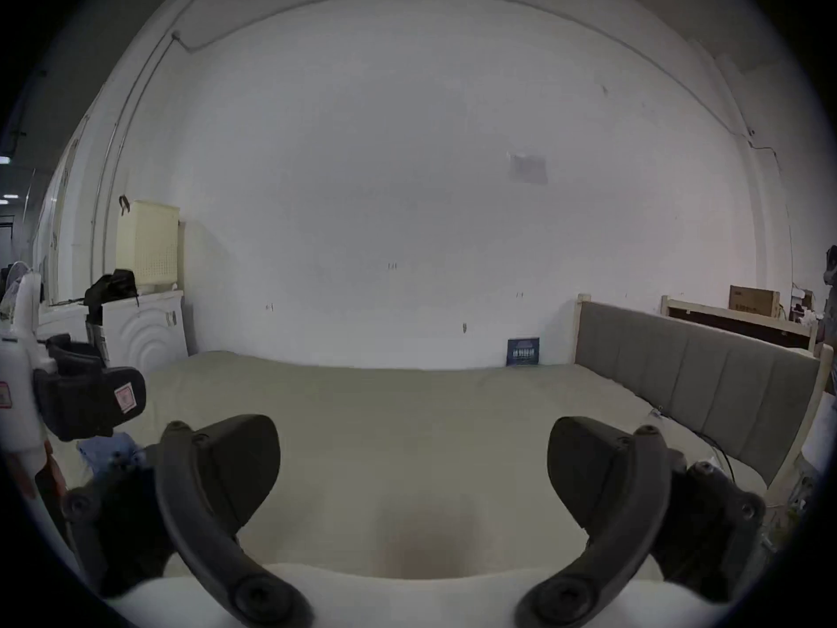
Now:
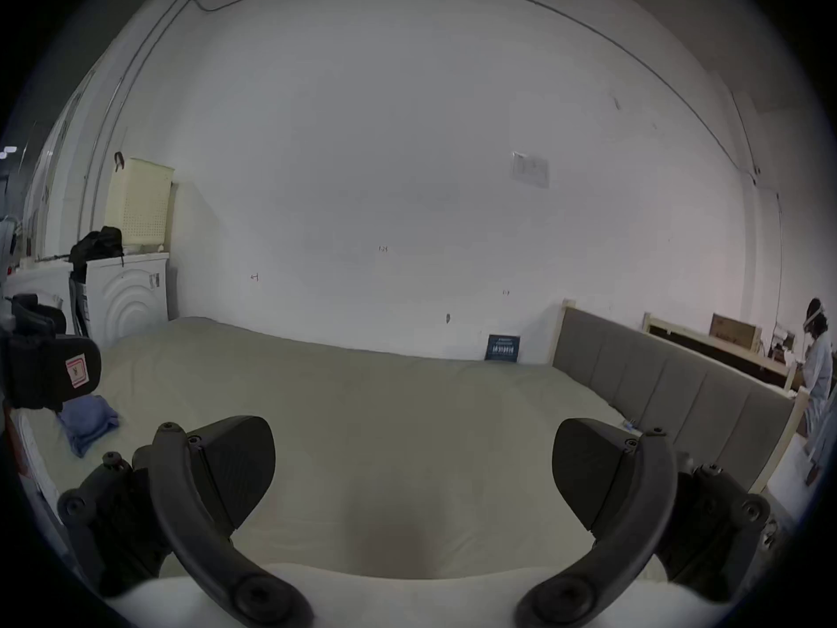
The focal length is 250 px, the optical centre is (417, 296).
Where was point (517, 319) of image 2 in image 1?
[534, 320]
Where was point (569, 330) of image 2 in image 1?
[587, 325]
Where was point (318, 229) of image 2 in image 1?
[326, 254]
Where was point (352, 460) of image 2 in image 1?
[377, 478]
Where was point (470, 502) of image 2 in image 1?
[499, 510]
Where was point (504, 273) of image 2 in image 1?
[515, 275]
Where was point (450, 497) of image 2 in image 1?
[478, 506]
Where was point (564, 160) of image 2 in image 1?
[559, 154]
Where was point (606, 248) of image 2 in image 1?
[613, 237]
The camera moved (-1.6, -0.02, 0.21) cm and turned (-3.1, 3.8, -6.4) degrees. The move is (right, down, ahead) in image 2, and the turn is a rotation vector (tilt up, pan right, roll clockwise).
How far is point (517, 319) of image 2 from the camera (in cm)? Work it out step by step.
Match in image 1: (534, 320)
Lens distortion: small
Without the rotation = (534, 320) rotated by (3.1, -3.8, 6.4) degrees = (511, 318)
Parallax in x = 511 − 517 = -6 px, too small to triangulate
Estimated depth ≈ 117.8 cm
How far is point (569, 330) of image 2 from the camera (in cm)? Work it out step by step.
Match in image 1: (587, 325)
Lens distortion: too large to triangulate
Estimated depth ≈ 103.3 cm
